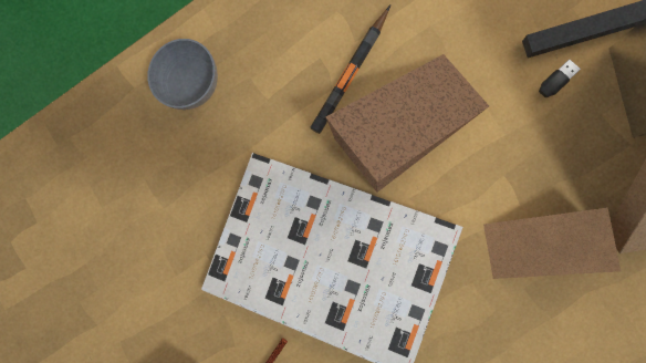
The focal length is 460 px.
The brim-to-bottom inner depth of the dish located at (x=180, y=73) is 2.3cm.
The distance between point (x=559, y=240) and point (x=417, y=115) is 14.2cm.
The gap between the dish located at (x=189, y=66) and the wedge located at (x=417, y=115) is 11.5cm.
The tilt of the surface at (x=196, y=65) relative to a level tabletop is 0 deg.
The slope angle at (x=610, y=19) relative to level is 0 deg.
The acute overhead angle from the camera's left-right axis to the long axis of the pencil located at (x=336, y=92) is 59 deg.
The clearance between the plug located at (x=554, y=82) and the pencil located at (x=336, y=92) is 14.0cm.
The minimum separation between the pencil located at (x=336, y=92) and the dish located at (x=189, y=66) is 9.3cm.
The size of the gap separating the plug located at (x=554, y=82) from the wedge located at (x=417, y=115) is 3.9cm.
